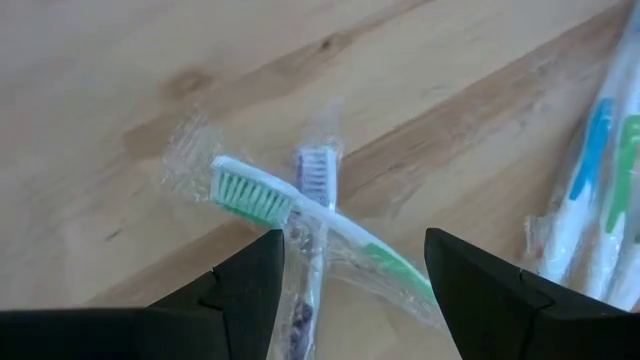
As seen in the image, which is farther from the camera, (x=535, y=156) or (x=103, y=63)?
(x=535, y=156)

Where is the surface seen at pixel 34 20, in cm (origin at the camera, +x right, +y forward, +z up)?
(-9.6, 10.7, 5.4)

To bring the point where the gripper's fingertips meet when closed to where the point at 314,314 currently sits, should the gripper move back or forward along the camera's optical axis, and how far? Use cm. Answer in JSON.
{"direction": "forward", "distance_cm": 3.1}

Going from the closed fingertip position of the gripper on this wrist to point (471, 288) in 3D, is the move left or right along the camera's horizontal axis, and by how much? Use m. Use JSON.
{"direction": "right", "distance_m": 0.026}

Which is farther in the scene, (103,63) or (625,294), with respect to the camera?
(625,294)

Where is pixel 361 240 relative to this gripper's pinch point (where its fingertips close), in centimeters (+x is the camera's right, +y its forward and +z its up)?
(0.7, 3.1, -0.6)

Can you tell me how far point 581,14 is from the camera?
0.535 ft

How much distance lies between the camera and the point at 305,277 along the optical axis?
0.457ft

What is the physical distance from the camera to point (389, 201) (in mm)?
150

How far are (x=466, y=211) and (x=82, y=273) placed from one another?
0.168m

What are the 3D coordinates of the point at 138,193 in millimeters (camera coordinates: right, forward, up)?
(-70, 122, -4)

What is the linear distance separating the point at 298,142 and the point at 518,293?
0.095 metres

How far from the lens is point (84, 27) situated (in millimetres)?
111

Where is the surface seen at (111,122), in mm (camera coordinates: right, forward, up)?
(-77, 117, 22)

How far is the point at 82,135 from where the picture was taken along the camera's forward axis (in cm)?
11.5

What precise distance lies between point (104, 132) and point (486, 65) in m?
0.166

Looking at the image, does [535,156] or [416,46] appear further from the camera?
[535,156]

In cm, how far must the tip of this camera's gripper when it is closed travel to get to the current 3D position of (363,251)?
3.7

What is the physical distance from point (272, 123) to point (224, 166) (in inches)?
1.01

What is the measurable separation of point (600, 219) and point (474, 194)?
0.074m

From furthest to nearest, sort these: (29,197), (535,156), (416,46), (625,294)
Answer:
1. (625,294)
2. (535,156)
3. (416,46)
4. (29,197)

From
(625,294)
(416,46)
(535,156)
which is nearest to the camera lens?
(416,46)

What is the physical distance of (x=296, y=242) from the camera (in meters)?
0.136

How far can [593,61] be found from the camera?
169 millimetres

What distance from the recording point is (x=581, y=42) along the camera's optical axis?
0.165m

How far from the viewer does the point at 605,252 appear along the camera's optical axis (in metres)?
0.173

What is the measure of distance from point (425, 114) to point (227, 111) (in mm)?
87
